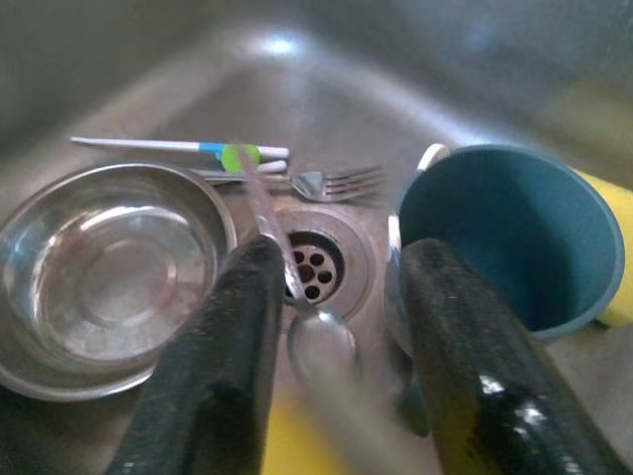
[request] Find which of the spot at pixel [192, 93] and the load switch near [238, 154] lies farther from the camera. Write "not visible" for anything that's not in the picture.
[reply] not visible
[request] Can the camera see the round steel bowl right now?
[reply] Yes
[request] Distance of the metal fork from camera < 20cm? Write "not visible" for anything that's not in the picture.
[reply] No
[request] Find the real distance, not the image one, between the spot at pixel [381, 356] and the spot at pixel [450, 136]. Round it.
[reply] 15cm
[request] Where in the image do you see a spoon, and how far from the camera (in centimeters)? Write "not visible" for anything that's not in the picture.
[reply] [319, 341], 23cm
